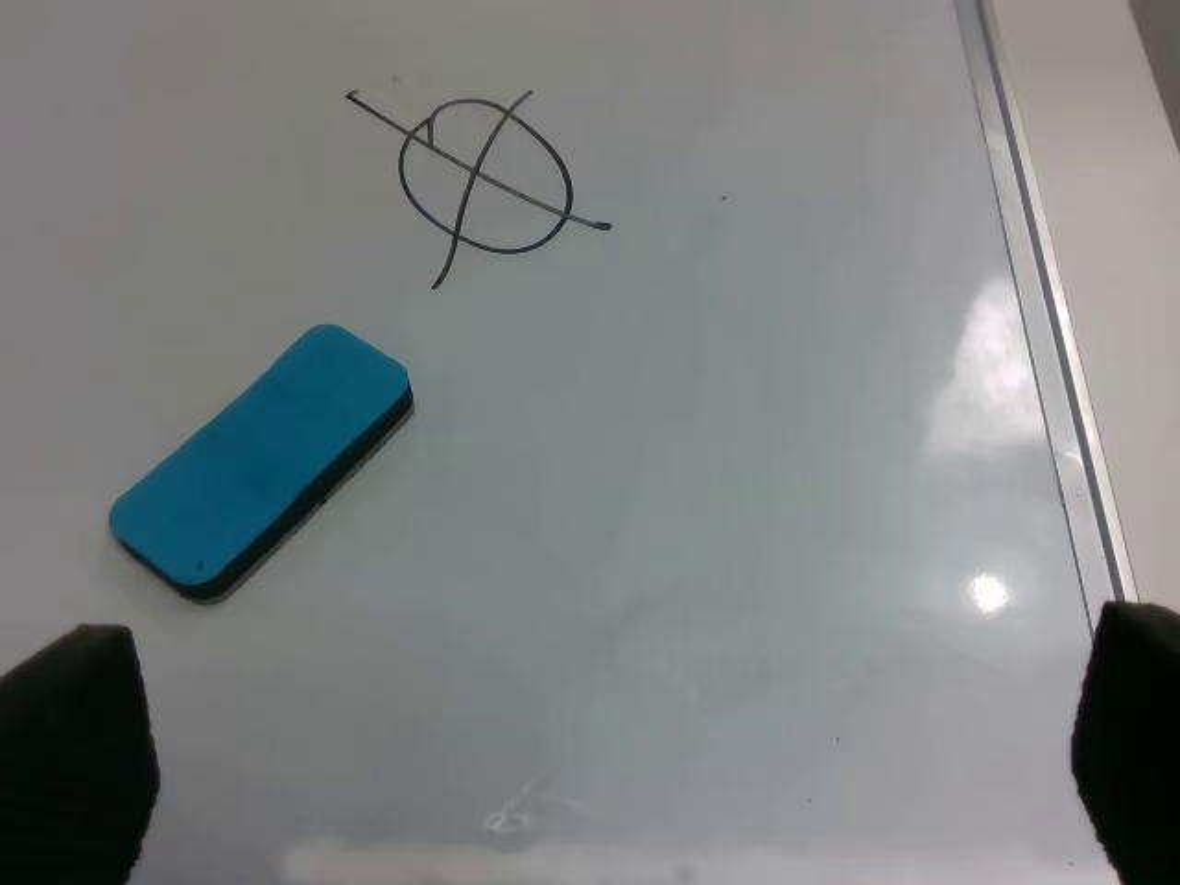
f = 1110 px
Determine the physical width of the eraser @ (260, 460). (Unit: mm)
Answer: I'd estimate 51 mm.
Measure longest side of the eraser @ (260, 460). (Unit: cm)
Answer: Approximately 11.4 cm.
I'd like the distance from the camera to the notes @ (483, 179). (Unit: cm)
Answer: Maybe 49.5 cm.
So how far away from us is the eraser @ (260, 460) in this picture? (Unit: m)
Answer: Maybe 0.402 m.
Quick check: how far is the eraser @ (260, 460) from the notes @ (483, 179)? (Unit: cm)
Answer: It's about 17.1 cm.
